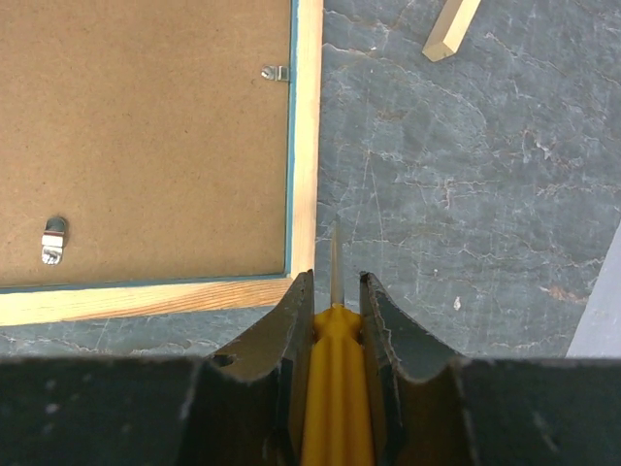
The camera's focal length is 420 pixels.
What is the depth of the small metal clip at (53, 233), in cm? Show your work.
True size: about 2.3 cm
Endpoints: (53, 216), (53, 264)
Apparent size = 264 - 216 = 48 px
Depth = focal length * true size / apparent size = 420 * 2.3 / 48 = 20.1 cm
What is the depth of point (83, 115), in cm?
19.6
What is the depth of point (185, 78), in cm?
21.5
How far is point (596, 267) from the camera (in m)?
0.393
